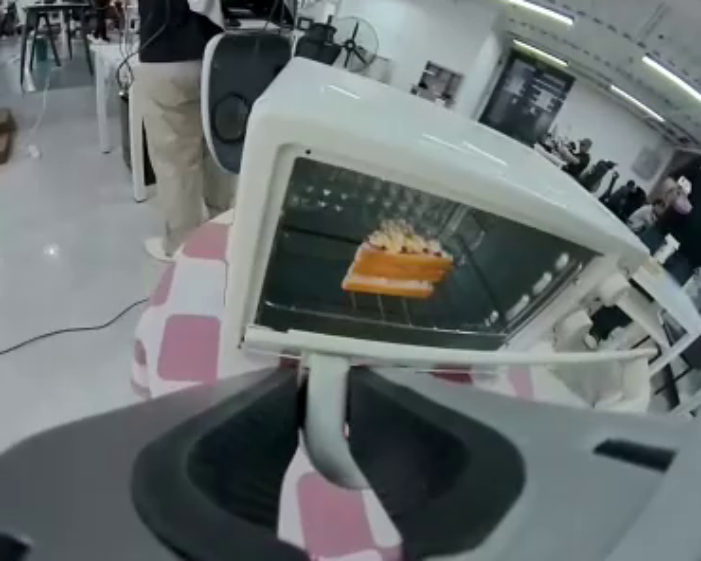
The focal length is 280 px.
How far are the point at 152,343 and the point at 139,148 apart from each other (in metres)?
1.413

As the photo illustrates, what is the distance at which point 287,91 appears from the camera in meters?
0.147

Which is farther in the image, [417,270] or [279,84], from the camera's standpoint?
[417,270]

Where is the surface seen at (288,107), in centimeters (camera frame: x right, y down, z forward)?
(-3.1, -8.9, 12.6)

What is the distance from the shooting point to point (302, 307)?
298 mm

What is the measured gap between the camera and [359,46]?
9.978 ft

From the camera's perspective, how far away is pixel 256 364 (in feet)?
1.004

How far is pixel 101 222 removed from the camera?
3.666ft

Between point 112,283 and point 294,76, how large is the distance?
1.251 m

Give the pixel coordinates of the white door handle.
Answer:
[514, 359]

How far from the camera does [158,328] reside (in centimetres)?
28.7

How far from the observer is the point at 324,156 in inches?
5.80

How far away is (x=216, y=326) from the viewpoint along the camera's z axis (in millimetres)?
317

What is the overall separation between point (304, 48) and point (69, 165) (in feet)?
6.467

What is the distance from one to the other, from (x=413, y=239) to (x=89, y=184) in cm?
191.3

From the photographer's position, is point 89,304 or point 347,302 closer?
point 347,302

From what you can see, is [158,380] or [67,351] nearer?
[158,380]

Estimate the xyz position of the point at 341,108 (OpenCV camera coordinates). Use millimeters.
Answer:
(-4, -106, 156)
